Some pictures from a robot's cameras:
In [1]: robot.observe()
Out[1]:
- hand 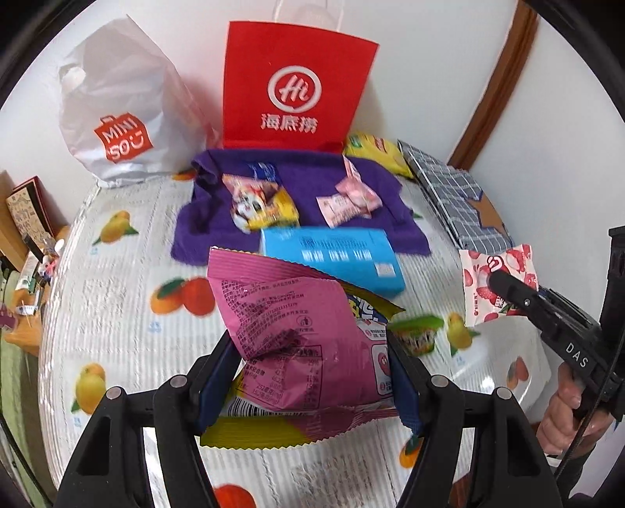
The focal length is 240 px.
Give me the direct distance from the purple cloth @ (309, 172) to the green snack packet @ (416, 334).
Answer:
0.332 m
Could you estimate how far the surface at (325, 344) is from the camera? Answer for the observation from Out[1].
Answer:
0.090 m
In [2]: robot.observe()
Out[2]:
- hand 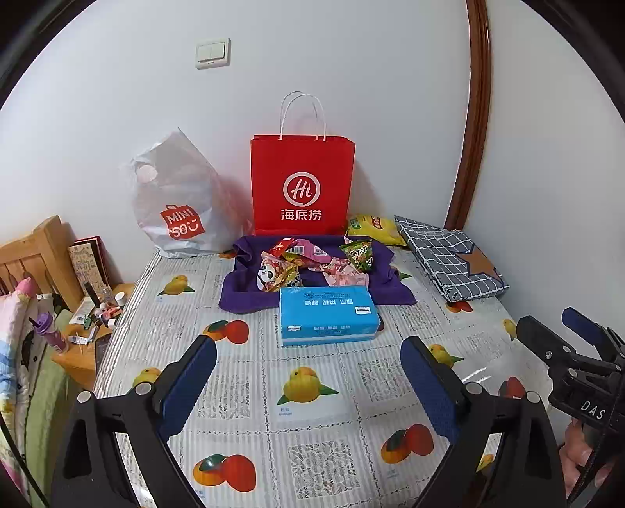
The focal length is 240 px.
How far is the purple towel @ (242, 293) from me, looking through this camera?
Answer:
0.418 m
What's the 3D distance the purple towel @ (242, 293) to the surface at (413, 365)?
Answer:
0.363 m
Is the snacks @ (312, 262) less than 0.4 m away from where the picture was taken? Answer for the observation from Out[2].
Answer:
no
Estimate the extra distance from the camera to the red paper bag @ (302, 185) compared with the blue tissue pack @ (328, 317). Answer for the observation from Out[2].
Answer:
0.162 m
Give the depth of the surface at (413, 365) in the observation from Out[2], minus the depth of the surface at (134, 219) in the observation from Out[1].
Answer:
-0.200 m
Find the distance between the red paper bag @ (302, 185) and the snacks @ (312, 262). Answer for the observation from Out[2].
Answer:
0.176 m
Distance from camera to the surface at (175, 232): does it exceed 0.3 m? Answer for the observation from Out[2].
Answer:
yes
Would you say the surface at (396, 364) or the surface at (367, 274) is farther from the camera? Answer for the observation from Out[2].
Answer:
the surface at (367, 274)
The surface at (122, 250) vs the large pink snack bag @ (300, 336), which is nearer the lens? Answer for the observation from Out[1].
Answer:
the large pink snack bag @ (300, 336)
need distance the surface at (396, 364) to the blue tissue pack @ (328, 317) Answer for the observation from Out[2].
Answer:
0.144 m
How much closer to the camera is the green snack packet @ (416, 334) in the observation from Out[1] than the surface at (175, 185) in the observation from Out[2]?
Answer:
0.166 m
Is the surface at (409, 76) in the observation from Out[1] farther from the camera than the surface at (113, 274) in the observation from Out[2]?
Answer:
no
